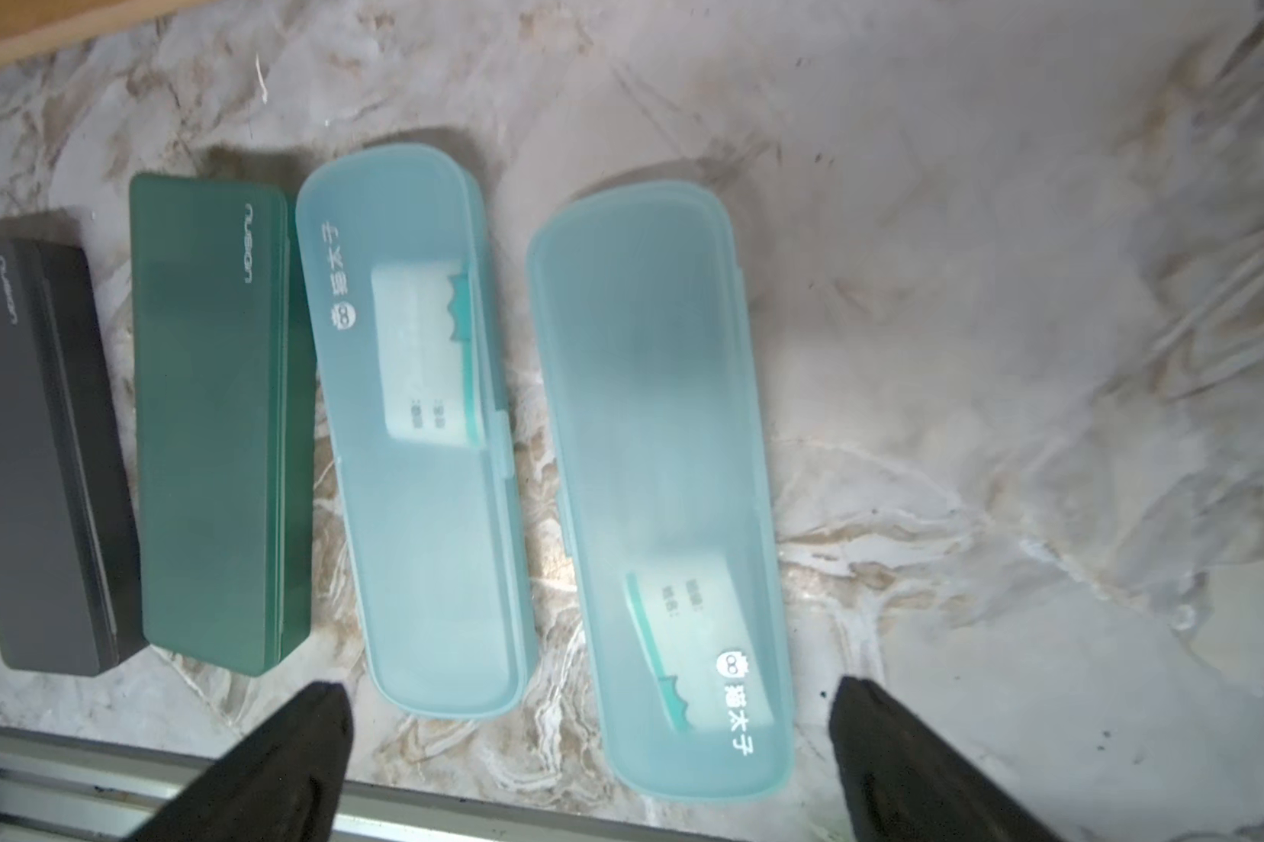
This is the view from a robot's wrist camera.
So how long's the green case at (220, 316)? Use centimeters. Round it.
about 19 cm
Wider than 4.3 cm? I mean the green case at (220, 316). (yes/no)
yes
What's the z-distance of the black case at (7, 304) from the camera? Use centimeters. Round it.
about 23 cm
